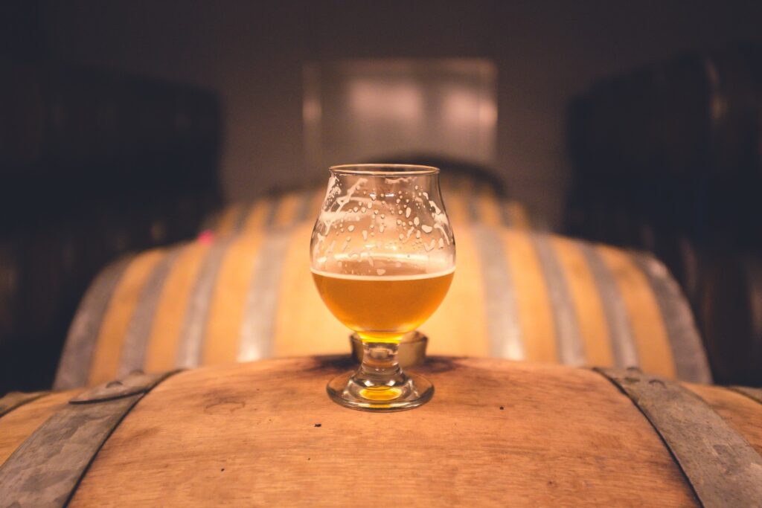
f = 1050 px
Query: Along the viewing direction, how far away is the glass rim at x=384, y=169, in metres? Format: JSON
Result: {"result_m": 0.66}
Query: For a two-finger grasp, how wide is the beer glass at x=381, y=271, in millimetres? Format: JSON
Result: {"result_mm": 84}
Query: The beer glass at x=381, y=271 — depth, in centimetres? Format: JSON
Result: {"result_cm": 62}
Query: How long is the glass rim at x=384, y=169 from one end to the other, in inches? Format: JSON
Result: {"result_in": 3}
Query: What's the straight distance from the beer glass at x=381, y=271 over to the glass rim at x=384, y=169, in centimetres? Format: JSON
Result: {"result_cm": 7}
